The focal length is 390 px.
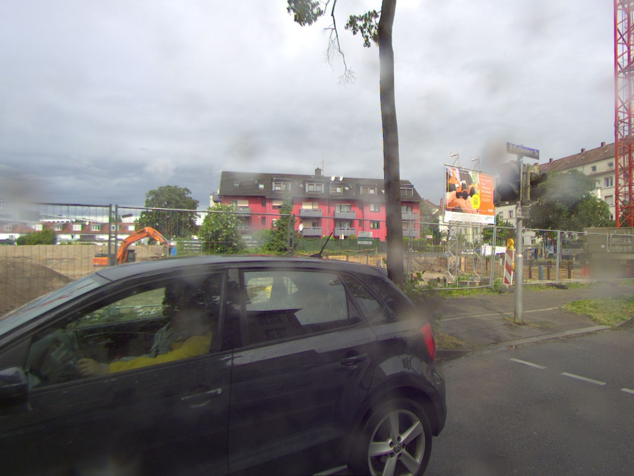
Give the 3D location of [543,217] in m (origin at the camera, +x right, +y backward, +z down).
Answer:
(26.85, -44.79, -2.39)

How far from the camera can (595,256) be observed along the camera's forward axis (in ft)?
84.8

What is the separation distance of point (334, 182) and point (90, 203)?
195 ft

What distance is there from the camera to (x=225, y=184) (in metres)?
62.2

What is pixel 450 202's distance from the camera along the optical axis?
47.9 feet

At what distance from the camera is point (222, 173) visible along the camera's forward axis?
65251mm

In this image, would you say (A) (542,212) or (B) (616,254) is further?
(A) (542,212)

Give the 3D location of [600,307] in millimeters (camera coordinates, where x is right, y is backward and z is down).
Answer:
(6501, -8547, 1529)

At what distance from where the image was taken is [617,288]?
40.5 ft

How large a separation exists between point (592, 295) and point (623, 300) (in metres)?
0.99

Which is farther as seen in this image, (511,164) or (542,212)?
(542,212)

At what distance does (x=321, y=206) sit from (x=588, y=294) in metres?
54.4

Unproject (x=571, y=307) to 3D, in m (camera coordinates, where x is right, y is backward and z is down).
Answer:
(5.93, -8.75, 1.55)

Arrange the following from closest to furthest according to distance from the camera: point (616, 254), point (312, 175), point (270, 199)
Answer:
point (616, 254) < point (270, 199) < point (312, 175)

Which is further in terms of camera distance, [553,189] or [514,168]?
[553,189]

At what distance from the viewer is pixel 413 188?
69531 mm

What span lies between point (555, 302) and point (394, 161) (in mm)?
6122

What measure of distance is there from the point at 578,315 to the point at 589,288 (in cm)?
508

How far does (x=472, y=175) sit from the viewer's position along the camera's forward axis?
49.7 feet

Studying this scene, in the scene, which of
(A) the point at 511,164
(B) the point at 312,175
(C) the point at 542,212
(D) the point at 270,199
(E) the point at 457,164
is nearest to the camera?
(A) the point at 511,164

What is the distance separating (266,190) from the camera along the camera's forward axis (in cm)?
6208

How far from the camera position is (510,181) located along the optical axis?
7.43m

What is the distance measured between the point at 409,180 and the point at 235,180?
31621 millimetres
